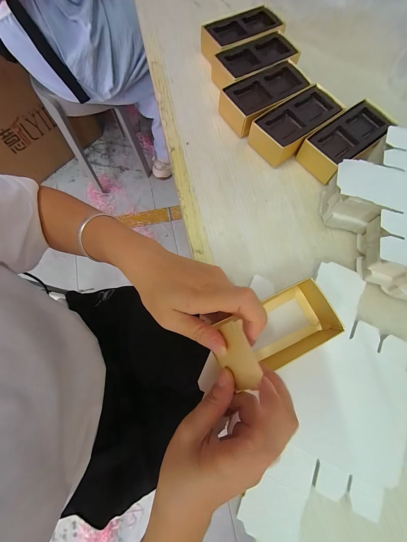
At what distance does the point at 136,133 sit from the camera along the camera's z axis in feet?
3.828

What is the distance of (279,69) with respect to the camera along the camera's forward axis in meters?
0.299

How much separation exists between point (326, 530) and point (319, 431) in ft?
0.250

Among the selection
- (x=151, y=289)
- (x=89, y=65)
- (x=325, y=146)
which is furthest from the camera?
(x=89, y=65)

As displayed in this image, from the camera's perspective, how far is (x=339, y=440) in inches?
8.02

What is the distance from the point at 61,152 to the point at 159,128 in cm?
50.4

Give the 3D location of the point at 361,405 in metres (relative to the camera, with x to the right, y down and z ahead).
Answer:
(0.153, 0.130, 0.212)

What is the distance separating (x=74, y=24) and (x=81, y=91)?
0.424 ft

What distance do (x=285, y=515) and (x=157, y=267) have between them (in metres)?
0.232

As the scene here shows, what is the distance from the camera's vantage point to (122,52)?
2.018ft

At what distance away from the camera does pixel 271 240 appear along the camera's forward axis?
264 mm

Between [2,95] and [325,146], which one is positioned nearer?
[325,146]

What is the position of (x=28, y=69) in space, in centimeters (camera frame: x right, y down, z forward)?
(-47.4, -54.7, 59.6)

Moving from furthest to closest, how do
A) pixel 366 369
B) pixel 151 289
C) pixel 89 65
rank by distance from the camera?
pixel 89 65, pixel 366 369, pixel 151 289

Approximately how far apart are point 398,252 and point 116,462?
0.423m

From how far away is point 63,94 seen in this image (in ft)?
2.084

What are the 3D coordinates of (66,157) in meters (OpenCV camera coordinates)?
(-0.654, -0.542, 1.054)

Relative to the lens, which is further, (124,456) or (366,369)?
(124,456)

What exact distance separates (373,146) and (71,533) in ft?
4.217

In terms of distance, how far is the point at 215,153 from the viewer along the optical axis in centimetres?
29.0

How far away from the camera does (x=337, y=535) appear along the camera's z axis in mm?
189

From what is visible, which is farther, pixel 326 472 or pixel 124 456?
pixel 124 456

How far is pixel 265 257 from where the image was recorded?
0.255 metres
